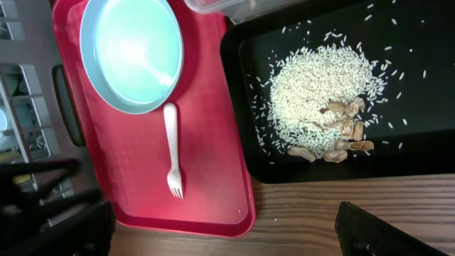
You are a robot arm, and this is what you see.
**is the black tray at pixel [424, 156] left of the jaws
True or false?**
False.

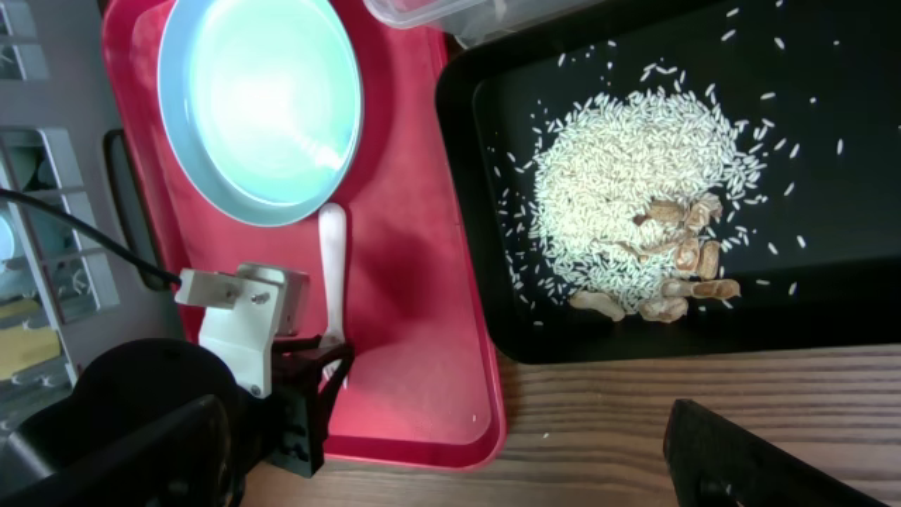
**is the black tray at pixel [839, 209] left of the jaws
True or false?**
False.

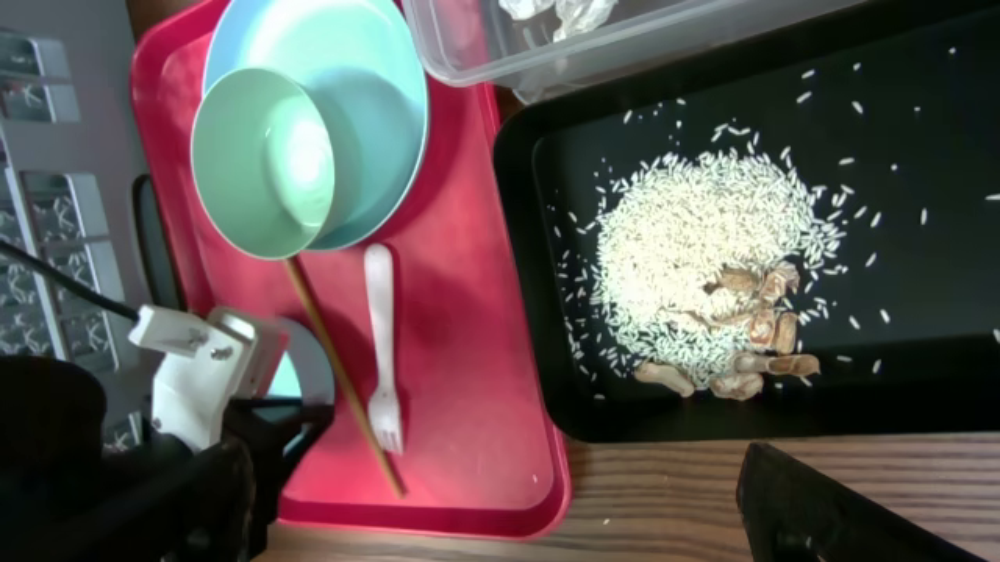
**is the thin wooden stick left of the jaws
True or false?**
True.

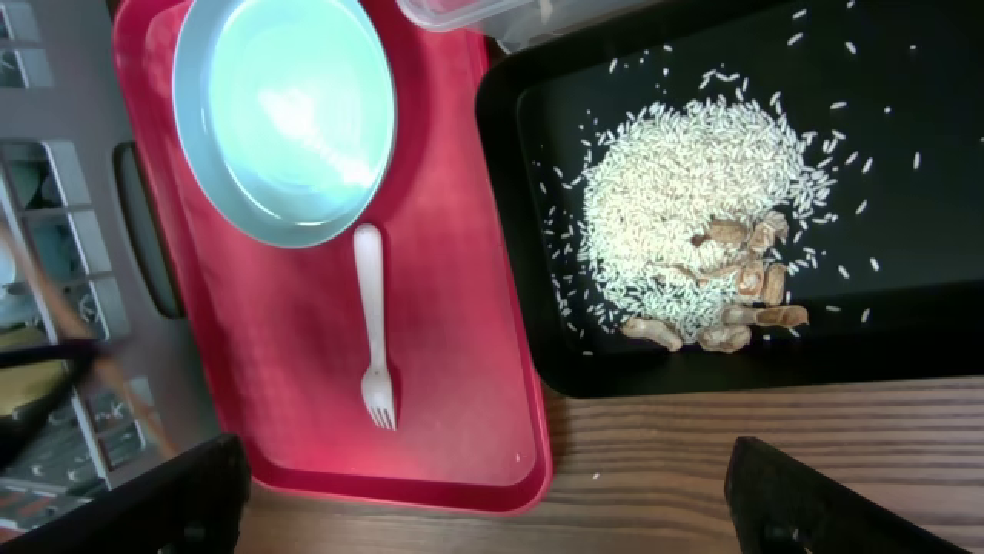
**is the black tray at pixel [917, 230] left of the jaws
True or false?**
False.

